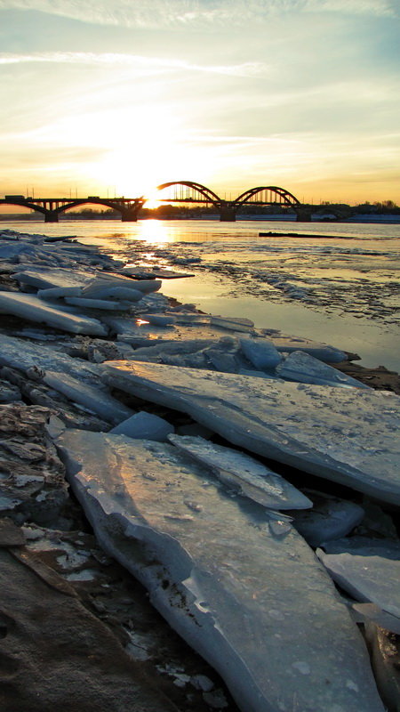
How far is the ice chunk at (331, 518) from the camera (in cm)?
182.8
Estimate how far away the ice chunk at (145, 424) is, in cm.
240.0
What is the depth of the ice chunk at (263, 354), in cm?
372.7
